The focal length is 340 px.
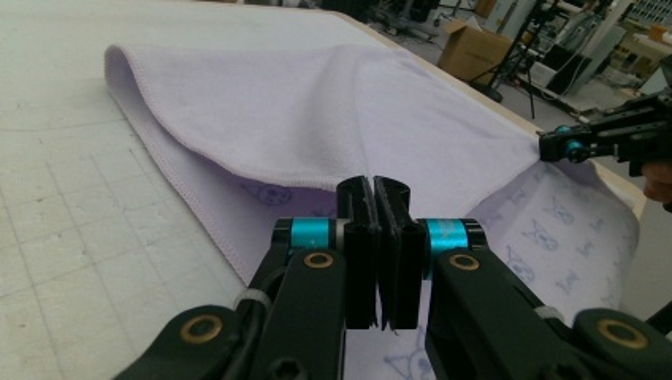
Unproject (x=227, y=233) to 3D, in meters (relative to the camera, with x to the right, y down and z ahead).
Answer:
(-0.055, 0.023, 0.175)

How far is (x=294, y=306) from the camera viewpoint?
2.28 inches

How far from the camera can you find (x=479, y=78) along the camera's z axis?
2.660 meters

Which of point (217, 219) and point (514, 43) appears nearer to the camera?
point (217, 219)

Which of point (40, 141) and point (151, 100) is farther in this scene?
point (151, 100)

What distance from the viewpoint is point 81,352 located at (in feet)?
0.394

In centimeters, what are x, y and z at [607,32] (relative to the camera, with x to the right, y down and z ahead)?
(226.7, -130.0, 282.9)

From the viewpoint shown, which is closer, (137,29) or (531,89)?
(137,29)

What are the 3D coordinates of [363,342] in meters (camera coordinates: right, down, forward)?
(0.013, 0.068, 0.151)

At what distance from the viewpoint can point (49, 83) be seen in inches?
8.93

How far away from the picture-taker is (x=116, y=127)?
0.696 feet

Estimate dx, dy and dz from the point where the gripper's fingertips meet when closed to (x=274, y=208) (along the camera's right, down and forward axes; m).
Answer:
(-0.045, 0.005, 0.085)

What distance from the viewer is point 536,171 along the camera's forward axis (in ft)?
1.085

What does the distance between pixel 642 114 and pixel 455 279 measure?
333 mm

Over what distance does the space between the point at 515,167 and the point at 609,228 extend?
9.1 centimetres

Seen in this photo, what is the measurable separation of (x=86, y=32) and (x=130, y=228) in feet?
0.765

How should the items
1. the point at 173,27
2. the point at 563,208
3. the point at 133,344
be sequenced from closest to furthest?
1. the point at 133,344
2. the point at 563,208
3. the point at 173,27

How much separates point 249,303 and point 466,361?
43 mm

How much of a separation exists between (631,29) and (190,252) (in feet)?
13.225

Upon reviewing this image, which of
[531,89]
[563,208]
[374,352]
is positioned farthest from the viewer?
[531,89]

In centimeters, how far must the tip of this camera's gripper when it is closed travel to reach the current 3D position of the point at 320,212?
8.8

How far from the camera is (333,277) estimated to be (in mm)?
66

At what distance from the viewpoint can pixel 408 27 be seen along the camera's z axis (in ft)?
10.714

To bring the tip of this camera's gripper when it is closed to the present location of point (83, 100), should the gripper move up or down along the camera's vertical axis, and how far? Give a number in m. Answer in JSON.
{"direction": "up", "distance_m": 0.064}

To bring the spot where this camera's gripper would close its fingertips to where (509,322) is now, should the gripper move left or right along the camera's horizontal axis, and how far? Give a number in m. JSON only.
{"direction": "right", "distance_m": 0.017}

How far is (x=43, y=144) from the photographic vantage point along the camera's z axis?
0.185m

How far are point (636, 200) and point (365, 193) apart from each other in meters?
0.435
